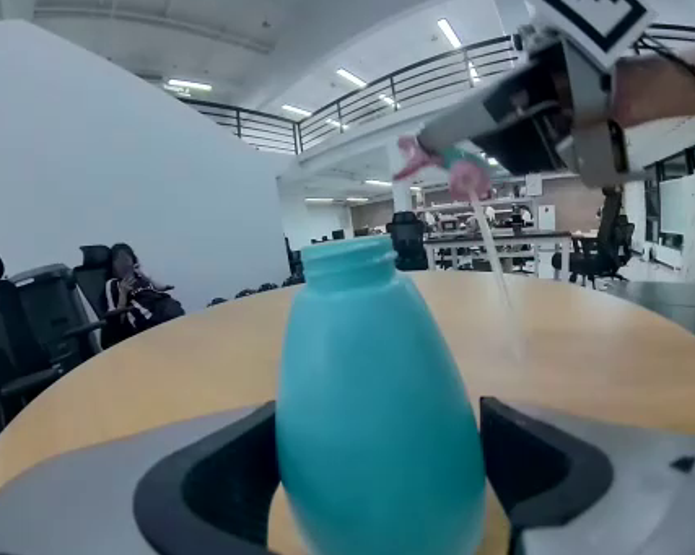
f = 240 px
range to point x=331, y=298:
72 millimetres.
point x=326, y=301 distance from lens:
73 millimetres.
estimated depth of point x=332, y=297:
72 millimetres.
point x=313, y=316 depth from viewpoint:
74 millimetres.
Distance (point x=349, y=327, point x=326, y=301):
11 millimetres.
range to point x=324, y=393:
67 millimetres.
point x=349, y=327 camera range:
69 millimetres.
